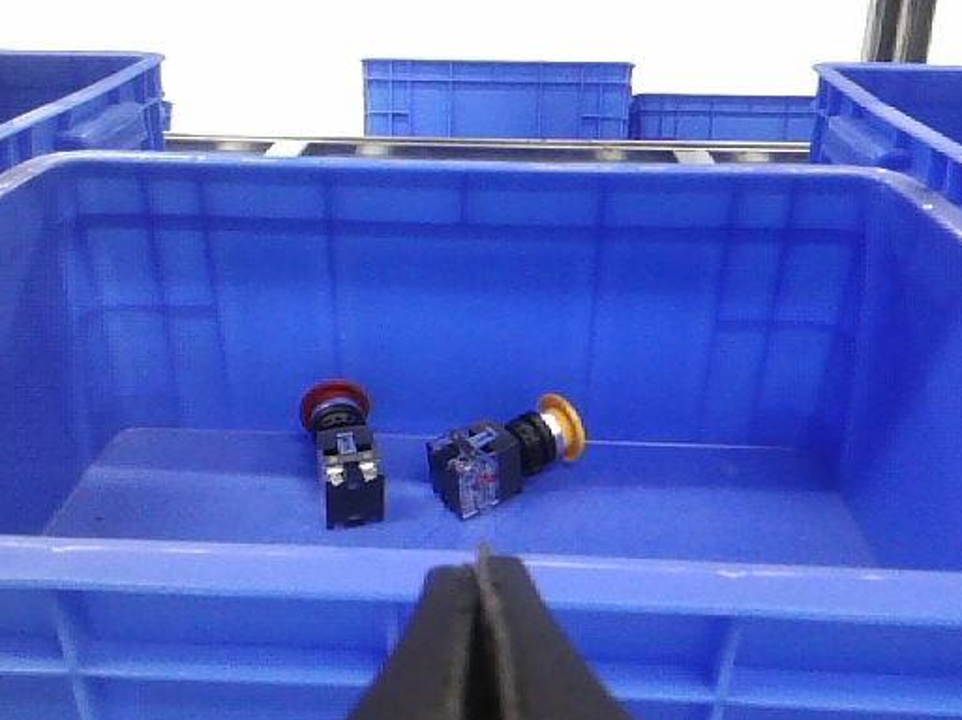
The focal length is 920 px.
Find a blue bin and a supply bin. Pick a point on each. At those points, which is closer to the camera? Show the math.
Blue bin: at (542, 100), depth ~ 147.3 cm
Supply bin: at (100, 94), depth ~ 64.1 cm
Comparison: 64.1 < 147.3
Closer: supply bin
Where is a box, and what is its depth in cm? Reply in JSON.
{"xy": [662, 117], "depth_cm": 178.8}
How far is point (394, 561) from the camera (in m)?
0.190
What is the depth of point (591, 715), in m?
0.078
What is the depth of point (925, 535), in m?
0.394
